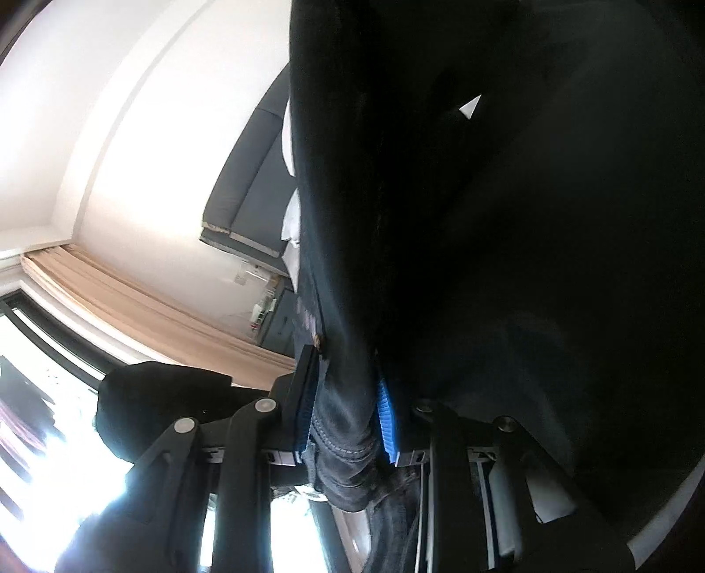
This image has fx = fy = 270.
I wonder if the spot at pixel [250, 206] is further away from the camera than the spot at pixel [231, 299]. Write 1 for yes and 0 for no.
0
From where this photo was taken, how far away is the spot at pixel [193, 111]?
2.02m
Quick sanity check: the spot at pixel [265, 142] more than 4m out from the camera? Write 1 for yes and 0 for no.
0
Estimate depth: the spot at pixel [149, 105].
1.81m
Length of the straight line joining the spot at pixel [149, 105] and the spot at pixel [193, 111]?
0.57m
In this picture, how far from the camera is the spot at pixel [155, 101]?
1.82m
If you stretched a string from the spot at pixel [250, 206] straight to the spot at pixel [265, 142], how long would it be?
0.61m
